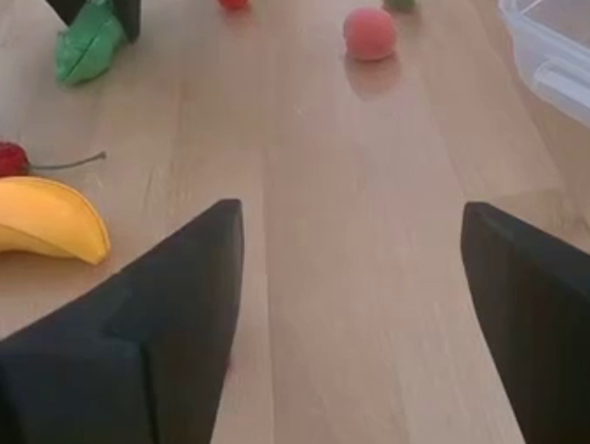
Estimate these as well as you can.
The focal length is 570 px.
If I push the banana from its right side, will it move away from the centre or toward the centre of the photo?
=> away from the centre
Viewing the camera frame correctly, on which side of the gripper is the banana, left or right?
=> left
